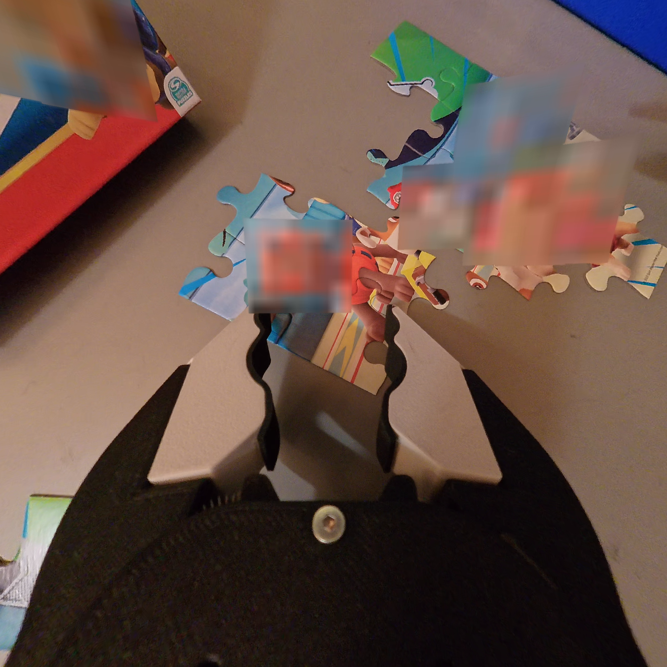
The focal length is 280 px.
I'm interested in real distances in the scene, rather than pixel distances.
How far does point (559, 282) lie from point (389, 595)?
0.626 feet

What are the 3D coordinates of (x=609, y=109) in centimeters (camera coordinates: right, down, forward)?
(19.4, -15.7, 19.6)

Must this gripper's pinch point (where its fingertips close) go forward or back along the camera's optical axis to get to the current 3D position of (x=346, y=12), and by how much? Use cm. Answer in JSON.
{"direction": "forward", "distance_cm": 4.8}

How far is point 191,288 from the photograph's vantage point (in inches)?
6.01

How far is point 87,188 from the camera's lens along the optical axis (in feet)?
0.438

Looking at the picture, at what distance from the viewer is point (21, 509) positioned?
0.126m

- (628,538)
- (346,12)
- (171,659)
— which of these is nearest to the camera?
(171,659)

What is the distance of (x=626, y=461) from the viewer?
14.7 cm

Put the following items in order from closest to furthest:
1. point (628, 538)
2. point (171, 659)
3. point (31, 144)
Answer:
point (171, 659) < point (31, 144) < point (628, 538)

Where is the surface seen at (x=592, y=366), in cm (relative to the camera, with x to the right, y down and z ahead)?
(14.6, 1.8, 15.7)

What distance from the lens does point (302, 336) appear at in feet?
0.495

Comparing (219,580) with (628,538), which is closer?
(219,580)

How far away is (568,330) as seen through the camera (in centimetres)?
16.1

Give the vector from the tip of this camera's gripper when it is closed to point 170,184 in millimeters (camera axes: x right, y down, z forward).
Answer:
(-96, -73, 12)

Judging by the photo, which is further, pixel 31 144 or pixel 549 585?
pixel 31 144

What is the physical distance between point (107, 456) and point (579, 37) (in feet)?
1.224

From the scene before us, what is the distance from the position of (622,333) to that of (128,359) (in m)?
0.273

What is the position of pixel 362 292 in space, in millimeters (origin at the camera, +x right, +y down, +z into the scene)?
(16, -23, 158)

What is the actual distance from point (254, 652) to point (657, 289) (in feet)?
0.835

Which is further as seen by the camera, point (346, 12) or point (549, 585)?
point (346, 12)

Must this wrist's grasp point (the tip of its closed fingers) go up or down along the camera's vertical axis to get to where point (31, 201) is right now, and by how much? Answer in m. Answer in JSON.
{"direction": "up", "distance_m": 0.044}

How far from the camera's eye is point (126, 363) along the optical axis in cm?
14.2

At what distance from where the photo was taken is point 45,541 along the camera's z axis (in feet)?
0.407

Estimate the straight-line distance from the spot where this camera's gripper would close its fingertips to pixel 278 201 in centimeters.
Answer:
7.4

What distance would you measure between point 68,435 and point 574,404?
258 mm

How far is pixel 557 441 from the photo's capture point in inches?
5.80

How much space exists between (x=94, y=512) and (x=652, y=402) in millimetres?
245
